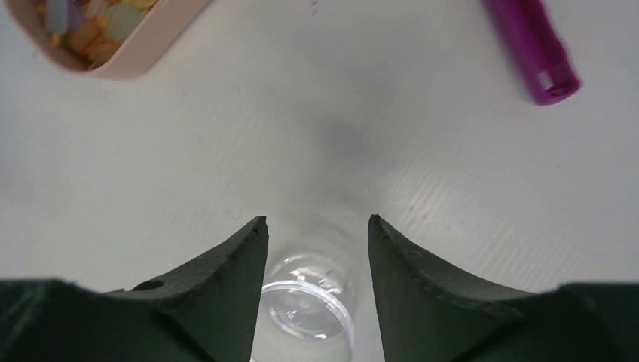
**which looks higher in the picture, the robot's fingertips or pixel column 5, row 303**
The robot's fingertips.

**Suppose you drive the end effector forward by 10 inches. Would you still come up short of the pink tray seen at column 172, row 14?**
Nope.

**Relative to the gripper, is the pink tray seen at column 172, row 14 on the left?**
Yep.

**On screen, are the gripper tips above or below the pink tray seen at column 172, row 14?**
Below.

